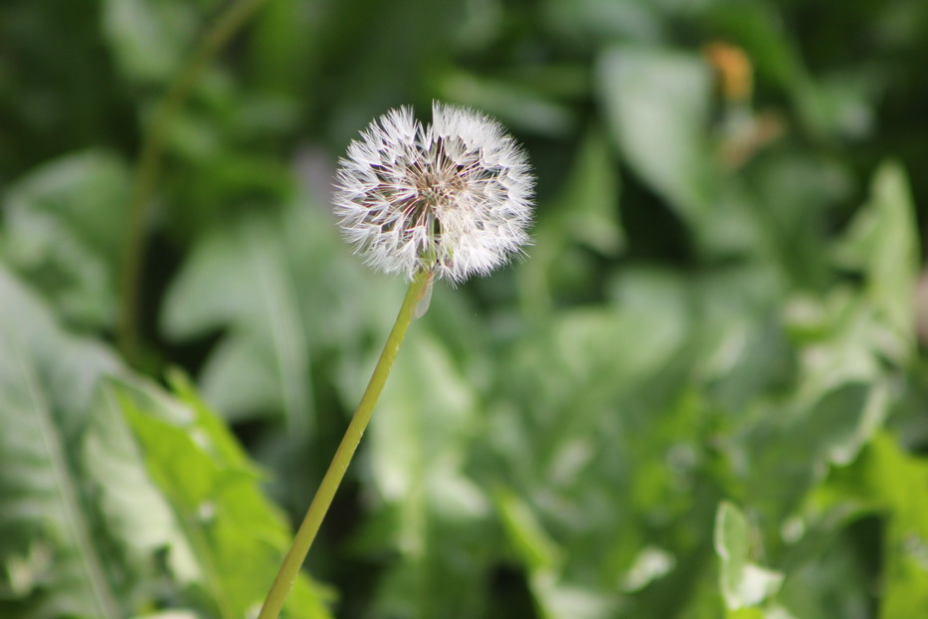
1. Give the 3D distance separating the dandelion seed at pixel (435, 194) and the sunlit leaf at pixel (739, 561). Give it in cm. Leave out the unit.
11.9
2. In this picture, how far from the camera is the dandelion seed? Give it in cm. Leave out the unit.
25.1
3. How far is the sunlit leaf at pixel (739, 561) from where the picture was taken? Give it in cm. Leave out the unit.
30.9
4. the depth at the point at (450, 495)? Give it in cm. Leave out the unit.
43.4
